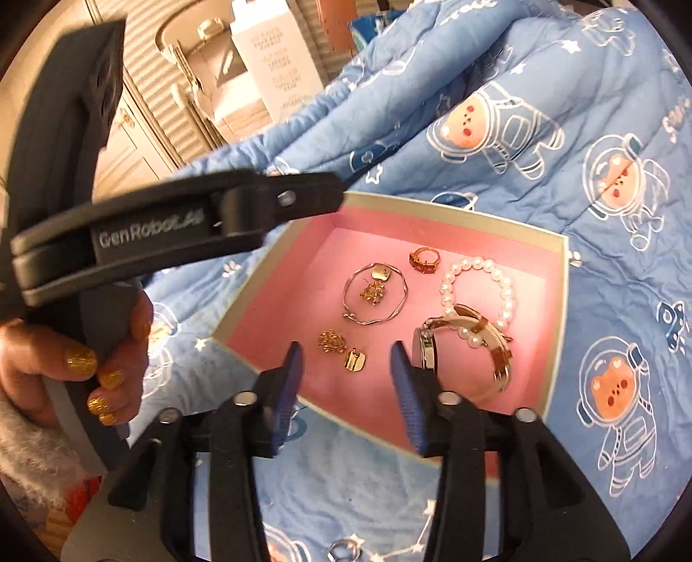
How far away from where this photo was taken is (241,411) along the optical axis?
0.225 feet

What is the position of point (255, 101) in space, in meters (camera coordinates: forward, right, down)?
(0.852, -0.360, -0.711)

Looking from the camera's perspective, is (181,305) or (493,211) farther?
(181,305)

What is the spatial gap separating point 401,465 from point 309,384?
0.085 metres

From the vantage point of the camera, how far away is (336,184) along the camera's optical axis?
10.7cm

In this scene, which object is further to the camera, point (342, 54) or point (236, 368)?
point (342, 54)

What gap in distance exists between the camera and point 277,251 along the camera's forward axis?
199 millimetres

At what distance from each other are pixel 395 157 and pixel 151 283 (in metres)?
0.302

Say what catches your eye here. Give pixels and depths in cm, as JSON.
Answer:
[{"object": "gold charms", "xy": [346, 348], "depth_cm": 18.4}]

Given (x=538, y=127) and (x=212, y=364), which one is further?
(x=212, y=364)

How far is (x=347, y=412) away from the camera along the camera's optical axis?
158 mm

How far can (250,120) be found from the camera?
908mm

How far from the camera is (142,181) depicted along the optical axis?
1.513 m

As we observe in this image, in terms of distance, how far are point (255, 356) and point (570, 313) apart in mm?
242

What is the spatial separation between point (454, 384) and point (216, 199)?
0.526ft

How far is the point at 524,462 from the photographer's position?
45 mm

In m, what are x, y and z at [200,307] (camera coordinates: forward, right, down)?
(0.236, -0.144, 0.028)

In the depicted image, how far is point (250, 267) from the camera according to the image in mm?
252
